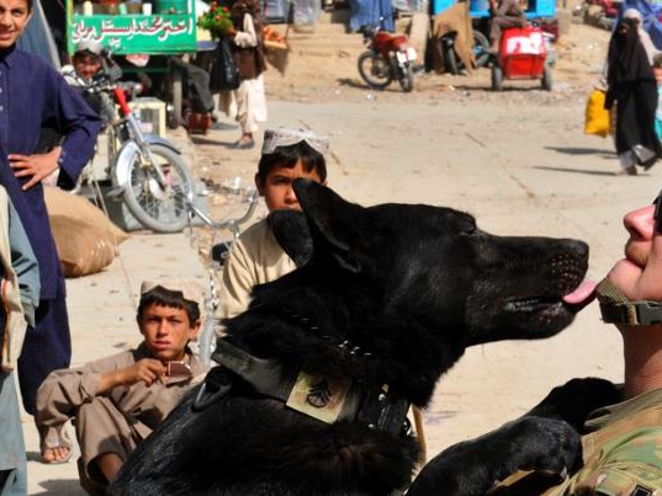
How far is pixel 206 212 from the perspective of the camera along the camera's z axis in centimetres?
1385

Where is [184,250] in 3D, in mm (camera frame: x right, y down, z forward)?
(-1105, 19, 12044)

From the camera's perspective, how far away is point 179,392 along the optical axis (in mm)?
5721

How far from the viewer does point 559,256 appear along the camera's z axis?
358 centimetres

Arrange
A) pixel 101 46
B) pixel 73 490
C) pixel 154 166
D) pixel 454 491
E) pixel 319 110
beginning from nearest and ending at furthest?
pixel 454 491 → pixel 73 490 → pixel 154 166 → pixel 101 46 → pixel 319 110

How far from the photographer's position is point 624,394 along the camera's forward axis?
10.0ft

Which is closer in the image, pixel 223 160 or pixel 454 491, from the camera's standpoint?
pixel 454 491

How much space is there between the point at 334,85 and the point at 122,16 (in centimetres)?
1021

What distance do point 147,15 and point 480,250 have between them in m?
14.5

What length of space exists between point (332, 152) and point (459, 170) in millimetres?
1779

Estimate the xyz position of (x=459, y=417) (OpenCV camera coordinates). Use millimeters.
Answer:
(625, 830, 7755)

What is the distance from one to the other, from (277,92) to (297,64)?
8.75 feet

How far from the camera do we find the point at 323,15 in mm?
31048

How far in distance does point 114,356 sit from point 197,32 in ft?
48.4

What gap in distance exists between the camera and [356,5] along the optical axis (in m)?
29.7

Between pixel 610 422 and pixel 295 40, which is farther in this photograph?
pixel 295 40

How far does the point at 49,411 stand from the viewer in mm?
5805

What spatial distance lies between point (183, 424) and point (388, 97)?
23.1 meters

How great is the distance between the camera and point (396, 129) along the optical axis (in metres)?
21.3

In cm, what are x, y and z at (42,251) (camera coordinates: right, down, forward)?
(-110, 1, 612)

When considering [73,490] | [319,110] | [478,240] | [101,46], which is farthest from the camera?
[319,110]

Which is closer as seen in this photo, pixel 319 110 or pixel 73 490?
pixel 73 490

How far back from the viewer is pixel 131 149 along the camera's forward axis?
13.1 m
